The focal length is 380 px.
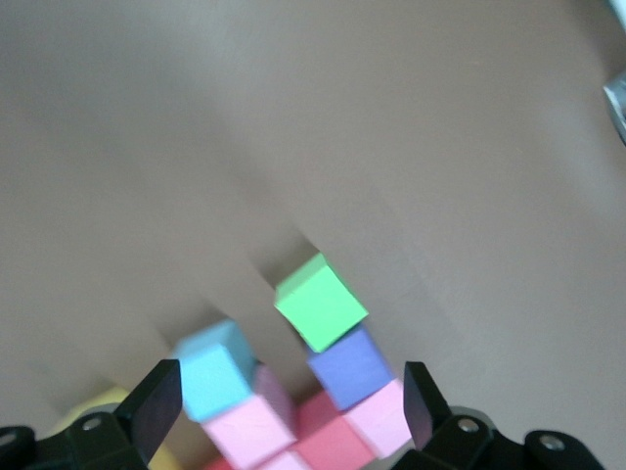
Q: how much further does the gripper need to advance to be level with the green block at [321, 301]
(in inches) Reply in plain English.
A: Something like 6.6 inches.
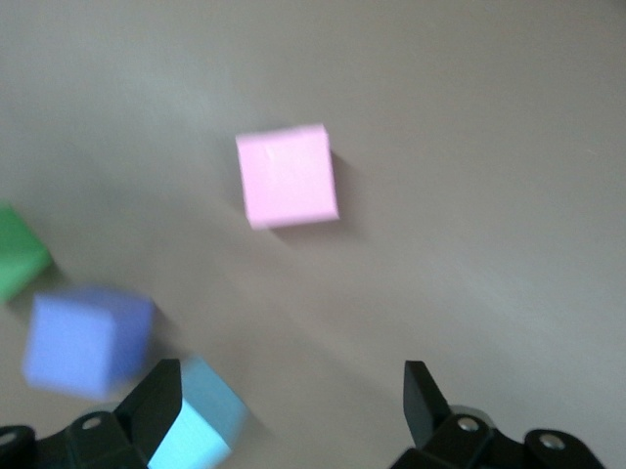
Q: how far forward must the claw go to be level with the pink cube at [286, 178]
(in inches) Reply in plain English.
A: 4.4 inches or so.
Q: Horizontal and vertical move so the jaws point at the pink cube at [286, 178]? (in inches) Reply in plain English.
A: Slide 0.4 inches left and 3.8 inches up.
